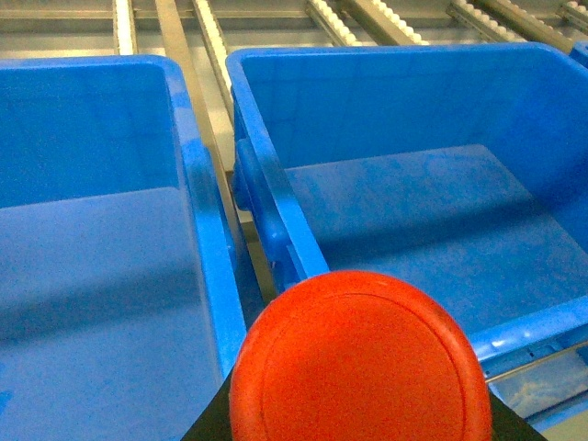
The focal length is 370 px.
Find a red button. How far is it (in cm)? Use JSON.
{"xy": [358, 363], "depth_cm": 6.4}
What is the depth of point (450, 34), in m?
1.071
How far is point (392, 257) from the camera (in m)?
0.435
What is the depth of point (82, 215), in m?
0.402
